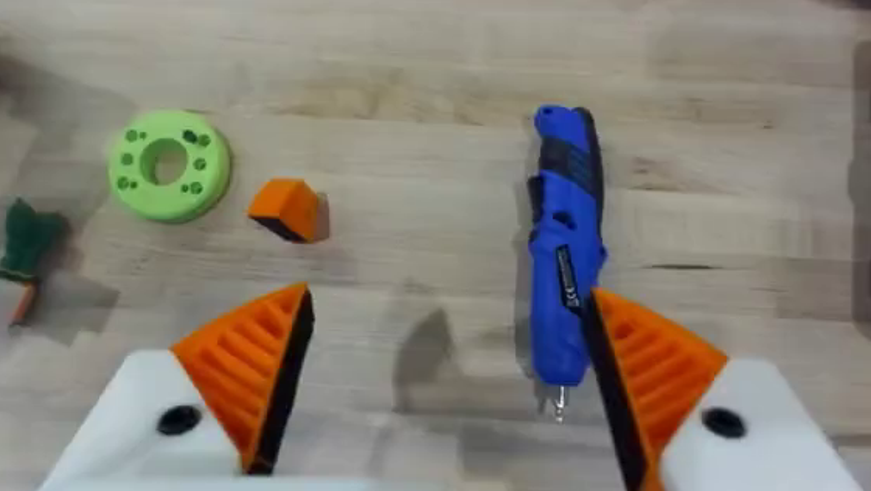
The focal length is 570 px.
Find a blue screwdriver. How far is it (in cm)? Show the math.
Pixel: (569, 250)
Endpoints: (566, 107), (569, 388)
Apparent size = sqrt((569 - 566)^2 + (388 - 107)^2) = 281 px
True size: about 20.1 cm
Depth = focal length * true size / apparent size = 570 * 20.1 / 281 = 40.8 cm
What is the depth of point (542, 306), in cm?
39.0
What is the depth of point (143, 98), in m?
0.47
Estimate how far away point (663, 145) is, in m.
0.44
